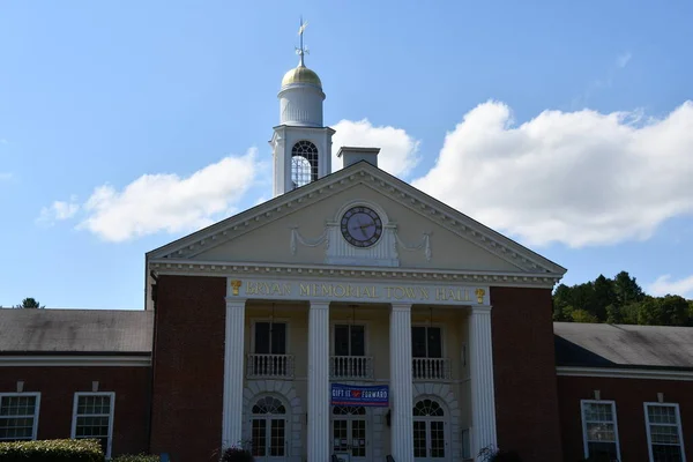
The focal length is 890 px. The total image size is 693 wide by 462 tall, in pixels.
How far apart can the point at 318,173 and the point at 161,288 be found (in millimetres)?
10165

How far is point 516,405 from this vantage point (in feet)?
106

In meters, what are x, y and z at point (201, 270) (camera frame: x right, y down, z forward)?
(-5.07, 1.39, 30.95)

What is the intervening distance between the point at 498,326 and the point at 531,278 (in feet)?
7.37

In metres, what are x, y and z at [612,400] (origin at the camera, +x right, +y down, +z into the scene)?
(10.30, 6.55, 34.25)

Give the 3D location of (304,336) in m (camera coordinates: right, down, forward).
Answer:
(-1.61, 4.03, 33.78)

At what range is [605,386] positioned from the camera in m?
34.4

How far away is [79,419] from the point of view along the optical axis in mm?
30875

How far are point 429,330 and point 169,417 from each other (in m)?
11.0

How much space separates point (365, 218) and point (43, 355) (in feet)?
40.7

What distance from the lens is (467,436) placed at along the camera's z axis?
33156 mm

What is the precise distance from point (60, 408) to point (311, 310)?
9.32 meters

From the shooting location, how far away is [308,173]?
38.3 meters

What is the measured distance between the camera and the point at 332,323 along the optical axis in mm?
34375

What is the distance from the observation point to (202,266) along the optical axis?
3088 cm

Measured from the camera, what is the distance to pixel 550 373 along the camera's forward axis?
3272cm

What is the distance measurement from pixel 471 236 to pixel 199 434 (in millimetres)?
12210

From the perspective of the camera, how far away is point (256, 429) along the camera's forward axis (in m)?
32.6
